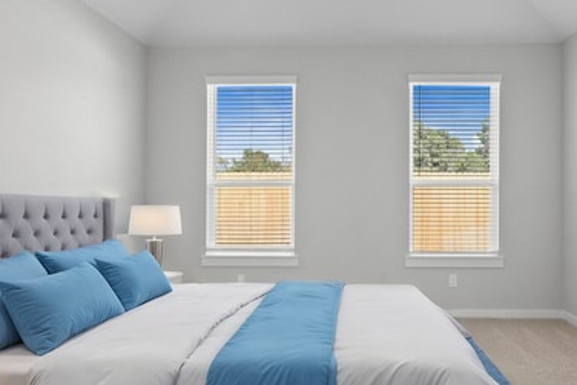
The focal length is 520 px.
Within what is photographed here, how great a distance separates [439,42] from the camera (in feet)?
15.7

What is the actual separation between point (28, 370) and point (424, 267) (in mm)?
3550

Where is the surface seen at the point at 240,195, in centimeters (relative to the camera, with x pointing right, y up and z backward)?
(-45, -3, -515)

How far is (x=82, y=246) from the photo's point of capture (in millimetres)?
3842

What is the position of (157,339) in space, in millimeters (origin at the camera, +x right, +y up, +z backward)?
(-518, -595, -2163)

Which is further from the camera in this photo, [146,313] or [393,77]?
[393,77]

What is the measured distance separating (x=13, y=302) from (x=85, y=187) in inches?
76.6

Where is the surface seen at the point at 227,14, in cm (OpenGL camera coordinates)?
(-52, 158, -473)

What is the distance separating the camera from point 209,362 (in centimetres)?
196

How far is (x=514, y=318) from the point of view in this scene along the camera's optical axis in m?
4.64

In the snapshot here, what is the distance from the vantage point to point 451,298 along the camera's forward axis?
4768mm

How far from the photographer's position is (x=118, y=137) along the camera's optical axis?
4641mm

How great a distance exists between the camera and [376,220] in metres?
4.88

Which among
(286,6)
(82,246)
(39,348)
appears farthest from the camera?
(286,6)

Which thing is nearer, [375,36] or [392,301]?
[392,301]

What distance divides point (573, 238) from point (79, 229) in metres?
4.03

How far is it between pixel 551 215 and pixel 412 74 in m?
1.89

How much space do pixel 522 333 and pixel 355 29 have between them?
10.1 ft

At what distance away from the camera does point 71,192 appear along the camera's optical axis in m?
3.92

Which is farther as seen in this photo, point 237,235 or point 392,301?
point 237,235

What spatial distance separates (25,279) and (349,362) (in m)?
1.56

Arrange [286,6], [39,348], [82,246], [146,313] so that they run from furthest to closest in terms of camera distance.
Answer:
[286,6], [82,246], [146,313], [39,348]

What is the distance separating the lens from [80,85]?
4.06m
